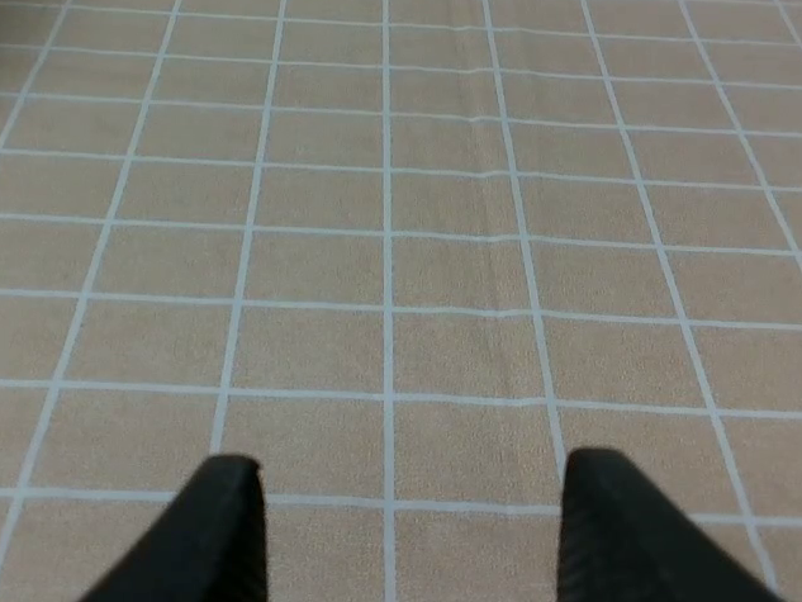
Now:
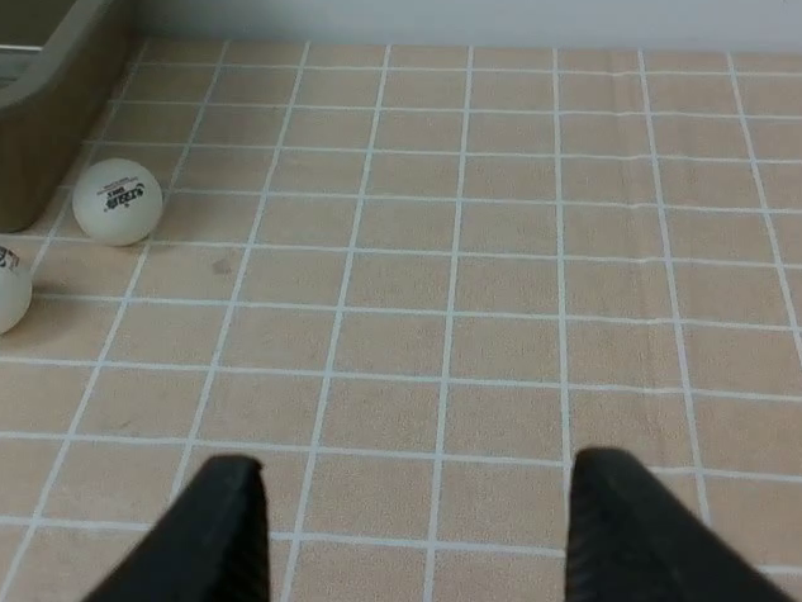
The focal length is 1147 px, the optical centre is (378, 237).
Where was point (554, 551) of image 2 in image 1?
[369, 502]
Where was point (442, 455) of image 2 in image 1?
[229, 389]
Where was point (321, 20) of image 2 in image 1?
out of view
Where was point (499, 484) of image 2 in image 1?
[301, 422]
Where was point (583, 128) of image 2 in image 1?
[415, 41]
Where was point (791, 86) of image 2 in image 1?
[645, 9]
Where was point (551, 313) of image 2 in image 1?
[375, 230]
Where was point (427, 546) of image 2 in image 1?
hidden
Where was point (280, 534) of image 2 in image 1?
out of view
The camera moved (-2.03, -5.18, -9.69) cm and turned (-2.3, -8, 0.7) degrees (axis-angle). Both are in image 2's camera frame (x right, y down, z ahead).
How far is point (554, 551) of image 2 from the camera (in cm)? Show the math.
In image 1: (369, 502)
Lens distortion: small
With the camera's turn undone = (369, 502) rotated by (2.3, 8, -0.7) degrees = (532, 455)
Parallax in y = 455 − 551 = -96 px
Pixels from centre = 455 − 237 = 218 px
Depth = (focal length × move down − pixels from centre × move ahead) / parallax = (1147 × (-5.18) − 218 × (-9.69)) / (-96) = (-5941.46 − (-2112.42)) / (-96) = -3829.04 / (-96) = 39.9 cm
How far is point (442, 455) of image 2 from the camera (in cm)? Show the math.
In image 1: (229, 389)
Lens distortion: small
With the camera's turn undone = (229, 389) rotated by (2.3, 8, -0.7) degrees = (392, 342)
Parallax in y = 342 − 455 = -113 px
Pixels from centre = 342 − 237 = 105 px
Depth = (focal length × move down − pixels from centre × move ahead) / parallax = (1147 × (-5.18) − 105 × (-9.69)) / (-113) = (-5941.46 − (-1017.45)) / (-113) = -4924.01 / (-113) = 43.6 cm
